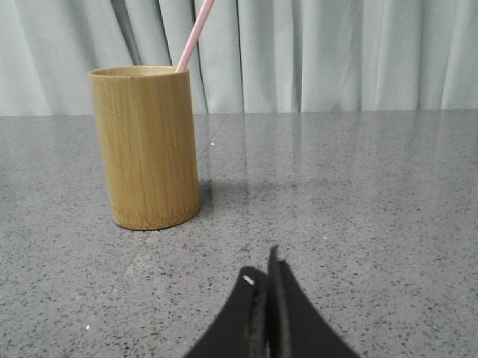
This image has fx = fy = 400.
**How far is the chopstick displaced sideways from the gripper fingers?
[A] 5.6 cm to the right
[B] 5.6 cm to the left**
[B]

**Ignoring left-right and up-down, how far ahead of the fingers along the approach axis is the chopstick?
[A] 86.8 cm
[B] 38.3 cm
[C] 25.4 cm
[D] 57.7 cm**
[C]

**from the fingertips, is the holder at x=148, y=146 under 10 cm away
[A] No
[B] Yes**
[A]

